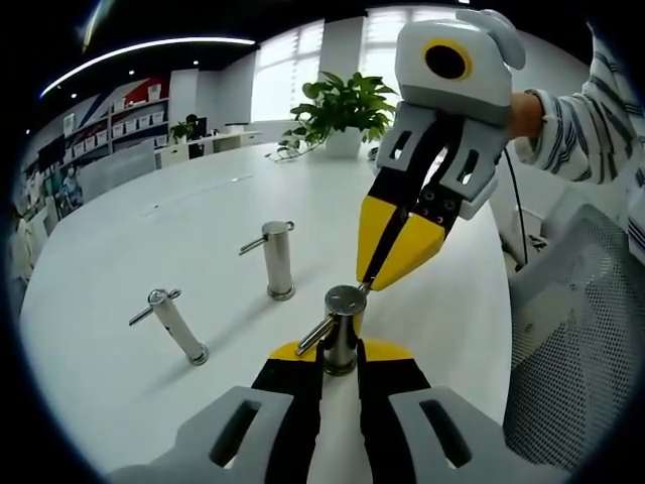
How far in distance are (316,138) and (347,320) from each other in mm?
731

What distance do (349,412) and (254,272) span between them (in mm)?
154

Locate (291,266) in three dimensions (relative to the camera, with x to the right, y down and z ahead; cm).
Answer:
(-4.6, 2.0, 21.4)

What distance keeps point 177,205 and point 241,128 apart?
3.371m

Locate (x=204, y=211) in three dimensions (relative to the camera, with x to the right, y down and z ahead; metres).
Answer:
(-0.228, -0.061, 0.312)

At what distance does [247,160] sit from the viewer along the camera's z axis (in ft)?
2.201

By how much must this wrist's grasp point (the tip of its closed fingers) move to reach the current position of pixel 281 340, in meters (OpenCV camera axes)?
(-0.044, 0.010, 0.026)

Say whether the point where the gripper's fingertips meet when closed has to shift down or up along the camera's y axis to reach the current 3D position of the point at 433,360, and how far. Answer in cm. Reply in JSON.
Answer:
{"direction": "down", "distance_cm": 2.7}

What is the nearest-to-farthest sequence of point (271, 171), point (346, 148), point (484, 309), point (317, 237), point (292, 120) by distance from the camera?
point (484, 309) → point (317, 237) → point (271, 171) → point (346, 148) → point (292, 120)

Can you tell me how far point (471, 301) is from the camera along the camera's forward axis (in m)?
0.186

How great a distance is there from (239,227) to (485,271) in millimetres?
339

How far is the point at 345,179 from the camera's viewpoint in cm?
50.6

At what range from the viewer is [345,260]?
23.1 centimetres

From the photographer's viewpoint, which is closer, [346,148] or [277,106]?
[346,148]

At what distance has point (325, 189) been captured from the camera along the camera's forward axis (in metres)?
0.432

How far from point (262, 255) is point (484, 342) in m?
0.242

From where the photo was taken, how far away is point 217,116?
3589 mm

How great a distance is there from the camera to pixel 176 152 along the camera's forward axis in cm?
184.6

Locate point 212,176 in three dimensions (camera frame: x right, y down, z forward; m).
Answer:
(-0.344, -0.193, 0.494)

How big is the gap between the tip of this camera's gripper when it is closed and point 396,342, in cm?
5.5

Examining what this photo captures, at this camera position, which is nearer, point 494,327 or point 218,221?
point 494,327

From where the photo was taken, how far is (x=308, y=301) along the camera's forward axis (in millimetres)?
177

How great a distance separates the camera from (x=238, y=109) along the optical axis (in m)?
3.265

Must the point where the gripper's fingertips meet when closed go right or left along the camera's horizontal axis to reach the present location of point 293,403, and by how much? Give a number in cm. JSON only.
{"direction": "left", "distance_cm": 1.7}

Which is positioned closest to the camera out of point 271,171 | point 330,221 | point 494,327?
point 494,327

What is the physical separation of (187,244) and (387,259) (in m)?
0.251

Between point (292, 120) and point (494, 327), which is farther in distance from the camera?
point (292, 120)
